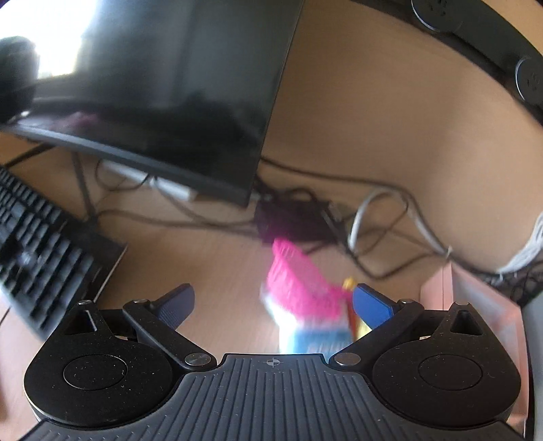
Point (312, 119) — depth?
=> 29.5 cm
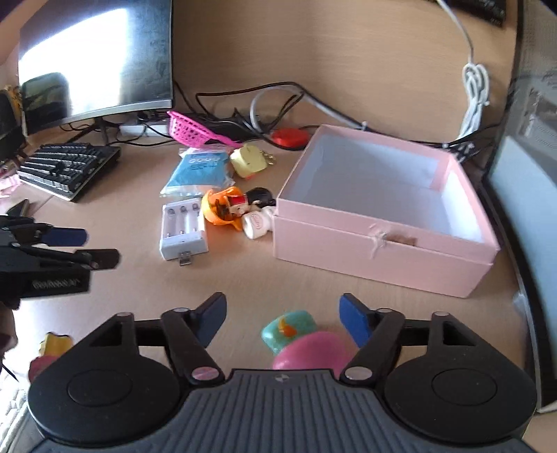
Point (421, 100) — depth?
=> 34.6 cm
